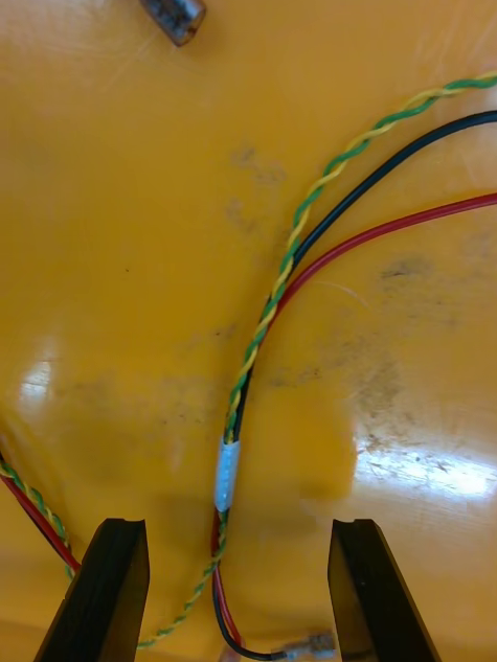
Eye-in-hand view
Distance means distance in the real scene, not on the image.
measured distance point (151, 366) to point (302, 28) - 7.0cm
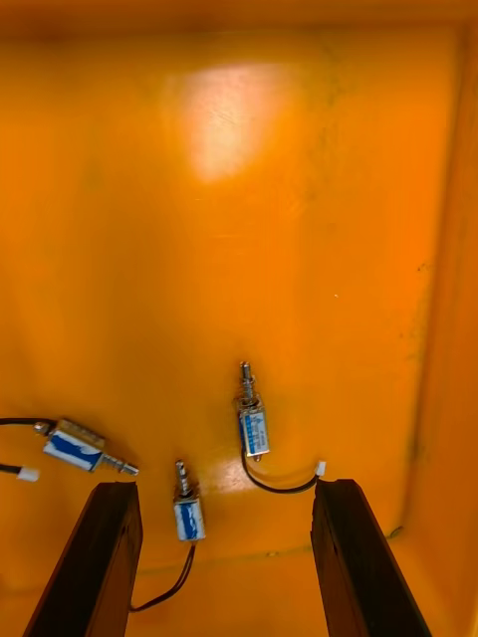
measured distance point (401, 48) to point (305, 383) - 16.8cm
